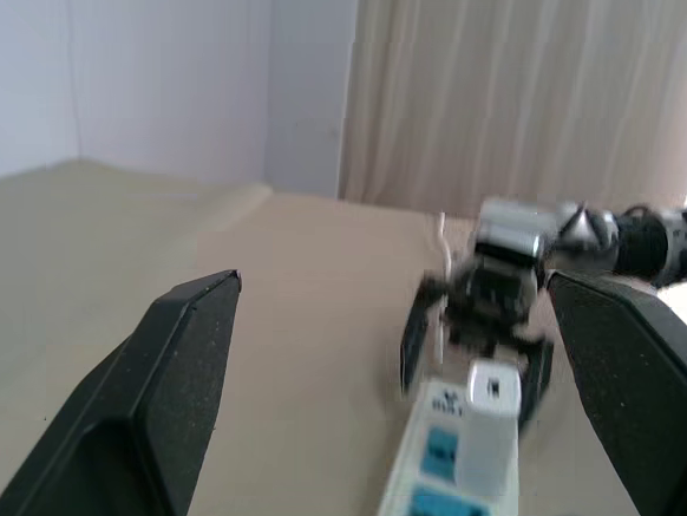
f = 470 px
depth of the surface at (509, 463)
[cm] 24.0
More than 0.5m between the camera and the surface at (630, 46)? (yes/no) yes
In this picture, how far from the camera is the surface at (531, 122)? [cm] 126.7
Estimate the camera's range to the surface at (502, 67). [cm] 125.0
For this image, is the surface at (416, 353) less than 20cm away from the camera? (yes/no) no
